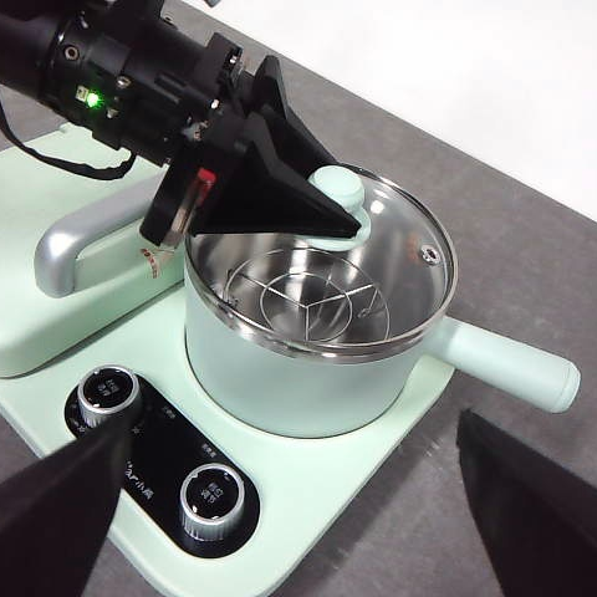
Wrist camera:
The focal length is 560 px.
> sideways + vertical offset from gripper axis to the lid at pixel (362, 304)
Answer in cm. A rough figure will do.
Shift 4 cm right and 6 cm down.
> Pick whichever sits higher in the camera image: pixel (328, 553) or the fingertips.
In the camera image, the fingertips appear higher than pixel (328, 553).
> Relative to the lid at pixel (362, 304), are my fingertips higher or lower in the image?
In the image, the fingertips appear lower than the lid at pixel (362, 304).
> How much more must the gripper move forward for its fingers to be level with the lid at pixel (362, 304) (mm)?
Roughly 217 mm.
